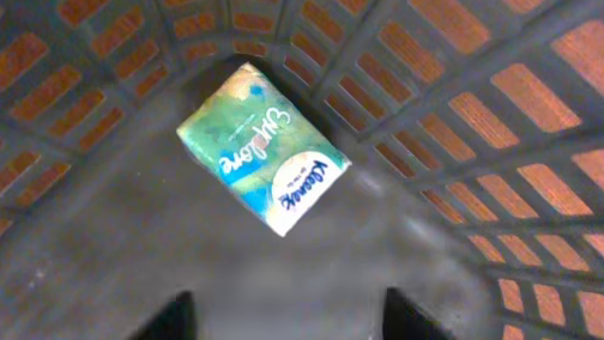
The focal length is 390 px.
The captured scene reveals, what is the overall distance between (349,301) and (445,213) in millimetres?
70

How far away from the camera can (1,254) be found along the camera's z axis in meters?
0.18

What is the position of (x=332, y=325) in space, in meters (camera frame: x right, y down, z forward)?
(0.017, 0.085, 0.213)

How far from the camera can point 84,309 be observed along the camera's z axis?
19.5cm

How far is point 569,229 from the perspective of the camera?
0.463ft

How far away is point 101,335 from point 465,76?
20.5 centimetres

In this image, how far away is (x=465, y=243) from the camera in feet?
0.70

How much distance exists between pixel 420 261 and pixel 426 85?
0.12 meters

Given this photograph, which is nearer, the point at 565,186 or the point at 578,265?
the point at 565,186

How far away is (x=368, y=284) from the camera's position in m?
0.22

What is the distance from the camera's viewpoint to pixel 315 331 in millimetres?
212

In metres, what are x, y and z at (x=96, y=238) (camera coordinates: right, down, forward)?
(-0.107, 0.036, 0.198)

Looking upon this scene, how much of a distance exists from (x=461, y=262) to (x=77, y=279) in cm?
20.8

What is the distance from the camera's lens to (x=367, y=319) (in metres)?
0.22

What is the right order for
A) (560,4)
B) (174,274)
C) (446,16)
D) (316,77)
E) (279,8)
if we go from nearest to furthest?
(560,4) < (446,16) < (279,8) < (316,77) < (174,274)

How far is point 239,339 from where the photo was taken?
0.20 meters

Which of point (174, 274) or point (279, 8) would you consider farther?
point (174, 274)

